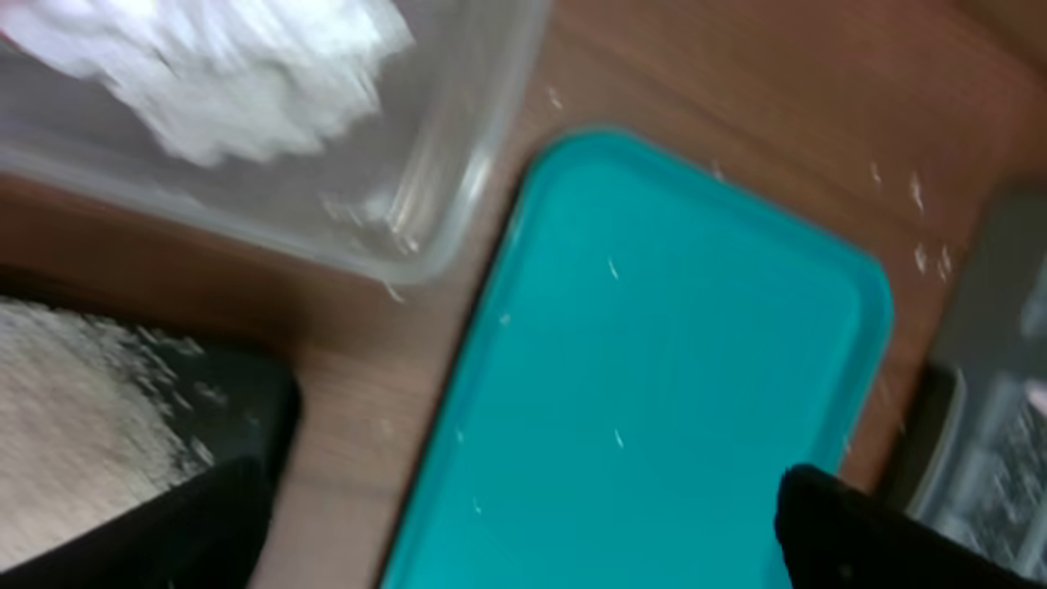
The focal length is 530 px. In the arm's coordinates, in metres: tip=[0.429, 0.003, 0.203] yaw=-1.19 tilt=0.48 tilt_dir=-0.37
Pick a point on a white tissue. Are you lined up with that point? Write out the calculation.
White tissue: pixel (246, 74)
Spot straight below the gripper: (396, 315)
Offset right in the image ≈ -0.065 m
Offset up in the image ≈ 0.112 m
Image right, in the arm's axes = (cos(yaw), sin(yaw)) = (cos(-1.19), sin(-1.19)) = (0.372, -0.928)
Image up, in the arm's axes = (-sin(yaw), cos(yaw)) = (0.928, 0.372)
Move = offset right × image right + offset up × image up = -0.065 × (0.372, -0.928) + 0.112 × (0.928, 0.372) = (0.080, 0.102) m
New position = tip + move = (0.429, 0.003) + (0.080, 0.102) = (0.509, 0.105) m
Distance to move = √(0.080² + 0.102²) = 0.130 m
Lined up (within 0.02 m)? 0.130 ≥ 0.02, so no
